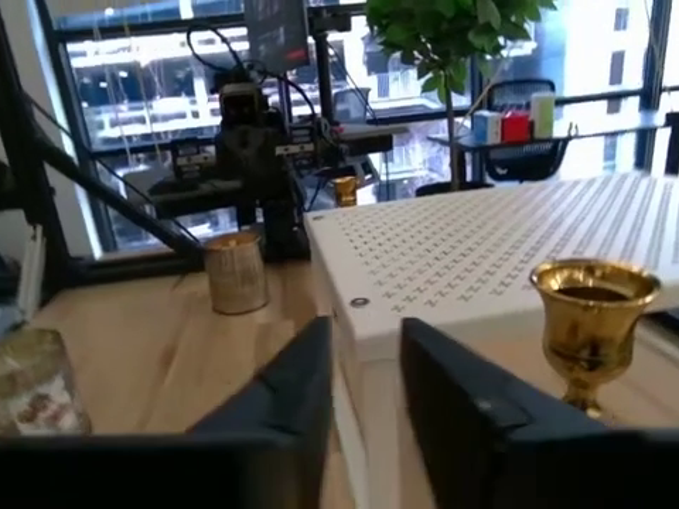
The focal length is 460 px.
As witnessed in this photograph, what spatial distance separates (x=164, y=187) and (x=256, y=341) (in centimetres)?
72.9

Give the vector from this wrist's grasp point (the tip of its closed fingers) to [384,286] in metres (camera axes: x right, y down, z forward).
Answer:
(0.014, -0.002, 0.127)

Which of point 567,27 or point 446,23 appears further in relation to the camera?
point 567,27

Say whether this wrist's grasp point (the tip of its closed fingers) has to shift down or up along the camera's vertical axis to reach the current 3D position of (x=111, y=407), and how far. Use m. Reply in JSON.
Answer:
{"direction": "down", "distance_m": 0.124}

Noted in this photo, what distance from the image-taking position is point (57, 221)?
700mm

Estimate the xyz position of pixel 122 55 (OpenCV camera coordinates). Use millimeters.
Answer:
(-1575, -1440, 3263)

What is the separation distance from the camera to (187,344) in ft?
1.703

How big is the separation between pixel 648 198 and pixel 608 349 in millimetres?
276

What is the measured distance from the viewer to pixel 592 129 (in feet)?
8.108

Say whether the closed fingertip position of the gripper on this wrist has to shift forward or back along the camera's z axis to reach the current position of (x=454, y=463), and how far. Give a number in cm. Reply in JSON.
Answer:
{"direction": "back", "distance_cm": 3.6}

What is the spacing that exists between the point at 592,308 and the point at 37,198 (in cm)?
76.8

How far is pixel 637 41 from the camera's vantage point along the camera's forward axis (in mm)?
3897

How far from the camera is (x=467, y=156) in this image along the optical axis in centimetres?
272.3

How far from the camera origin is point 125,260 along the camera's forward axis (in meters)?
0.782

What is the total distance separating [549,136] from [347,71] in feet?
5.621

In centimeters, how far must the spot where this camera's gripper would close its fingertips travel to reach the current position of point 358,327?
8.8

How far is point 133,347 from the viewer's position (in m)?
0.523

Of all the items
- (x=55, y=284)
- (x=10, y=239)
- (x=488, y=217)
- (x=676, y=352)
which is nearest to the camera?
(x=488, y=217)

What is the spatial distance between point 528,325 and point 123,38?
3789mm

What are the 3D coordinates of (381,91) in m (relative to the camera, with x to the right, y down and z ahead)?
(0.320, -1.258, 3.531)

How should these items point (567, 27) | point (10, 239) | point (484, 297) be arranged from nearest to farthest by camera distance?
point (484, 297)
point (10, 239)
point (567, 27)

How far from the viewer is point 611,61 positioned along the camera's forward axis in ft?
12.859

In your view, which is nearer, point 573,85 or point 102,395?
point 102,395

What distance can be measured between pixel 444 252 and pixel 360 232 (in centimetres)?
7.7

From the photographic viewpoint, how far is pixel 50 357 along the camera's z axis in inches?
13.52

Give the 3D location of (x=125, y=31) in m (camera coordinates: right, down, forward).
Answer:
(-1.535, -1.595, 3.221)

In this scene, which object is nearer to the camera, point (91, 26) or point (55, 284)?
point (55, 284)
